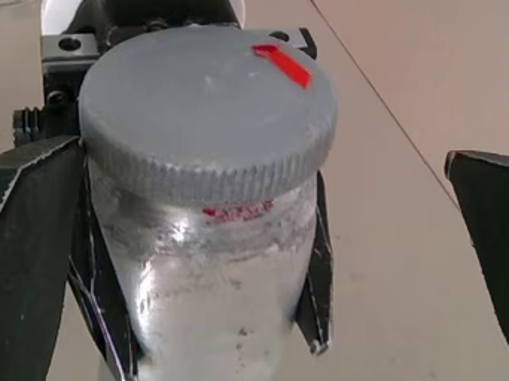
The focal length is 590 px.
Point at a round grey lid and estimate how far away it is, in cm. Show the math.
Pixel: (194, 119)
Endpoints: (81, 116), (335, 116)
Size in the image = 335 - 81 = 254 px
Actual size ≈ 4.3 cm
Distance from the camera = focal length · actual size / size in the image = 590 · 4.3 / 254 = 10.0 cm
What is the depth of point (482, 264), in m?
0.093
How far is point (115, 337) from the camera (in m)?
0.114
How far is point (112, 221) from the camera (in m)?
0.104
